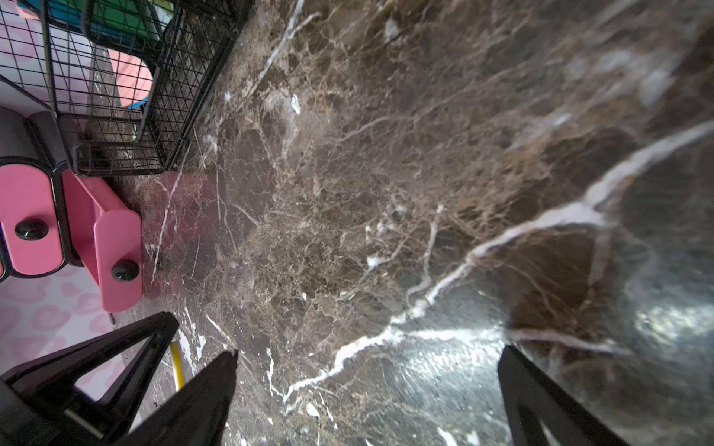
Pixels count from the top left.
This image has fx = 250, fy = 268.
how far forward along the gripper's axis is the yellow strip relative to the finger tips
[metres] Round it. 0.18 m in the pointing direction.
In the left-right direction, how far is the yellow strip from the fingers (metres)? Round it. About 0.27 m to the left, I think.
